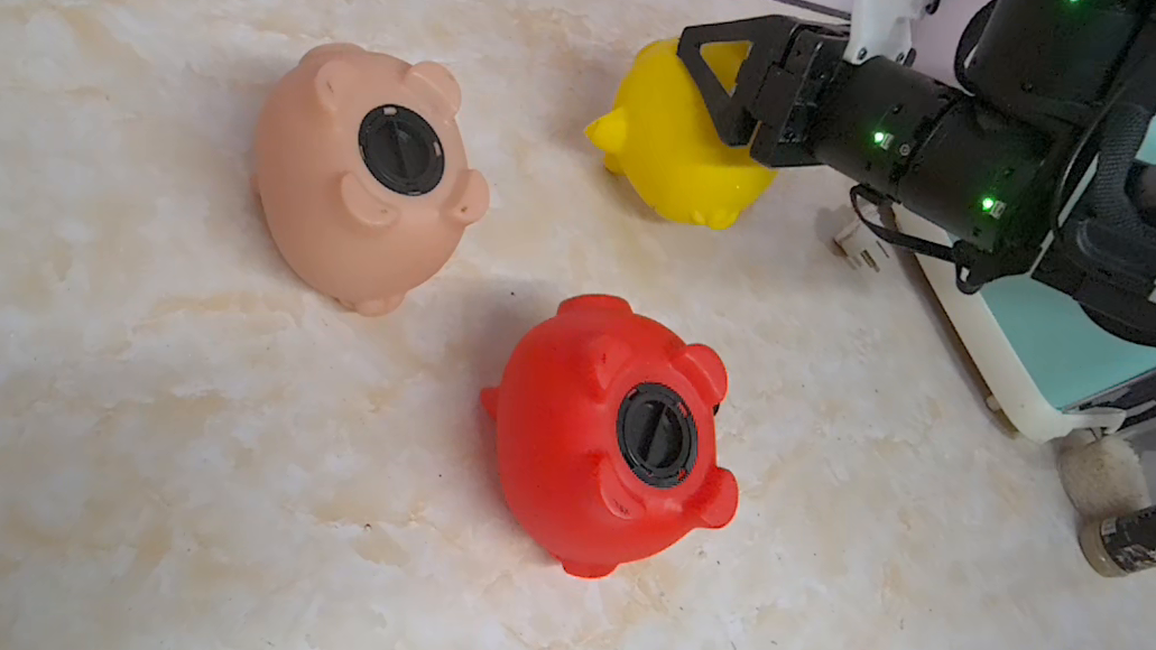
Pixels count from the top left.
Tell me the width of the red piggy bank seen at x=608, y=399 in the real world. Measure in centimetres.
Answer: 11.3
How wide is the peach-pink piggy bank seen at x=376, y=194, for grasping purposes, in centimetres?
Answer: 10.0
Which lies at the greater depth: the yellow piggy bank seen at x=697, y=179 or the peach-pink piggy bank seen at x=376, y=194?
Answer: yellow piggy bank
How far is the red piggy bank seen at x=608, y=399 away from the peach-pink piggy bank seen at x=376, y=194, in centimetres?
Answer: 13.0
